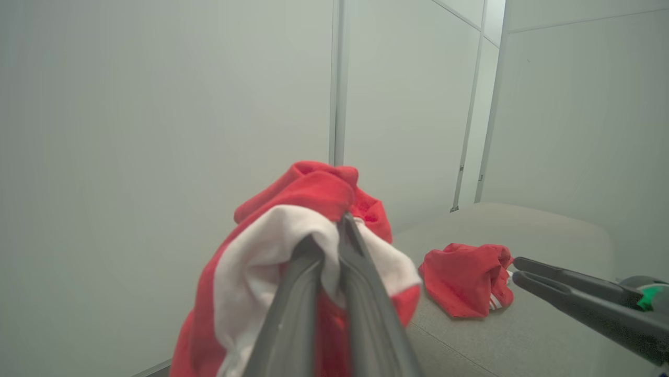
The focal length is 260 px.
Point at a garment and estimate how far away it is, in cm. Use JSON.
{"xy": [463, 270], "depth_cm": 46.5}
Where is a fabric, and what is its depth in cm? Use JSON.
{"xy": [293, 211], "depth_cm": 7.9}
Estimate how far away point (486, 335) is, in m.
0.412
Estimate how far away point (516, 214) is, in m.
1.011
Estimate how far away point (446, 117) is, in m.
1.334
